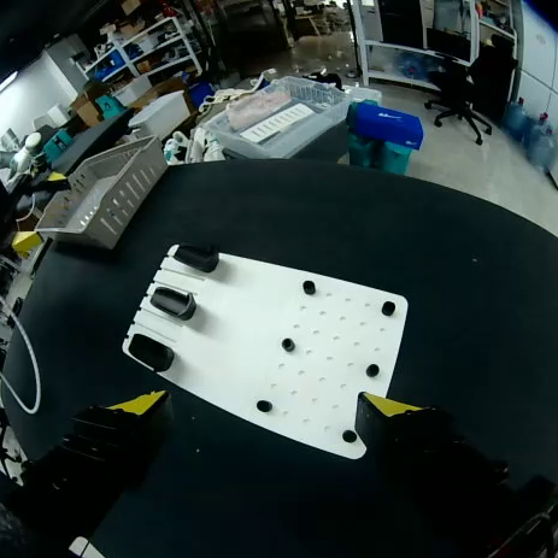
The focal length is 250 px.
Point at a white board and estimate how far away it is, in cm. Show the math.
Location: (235, 315)
Edges: (237, 417), (289, 268)
Size in the image = √((289 − 237)² + (417 − 268)²) = 158 px
Actual size ≈ 16.0 cm
Depth = focal length × actual size / size in the image = 250 × 16.0 / 158 = 25.3 cm
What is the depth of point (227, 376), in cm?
23.9
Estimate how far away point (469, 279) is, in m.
0.21
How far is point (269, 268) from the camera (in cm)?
27.4
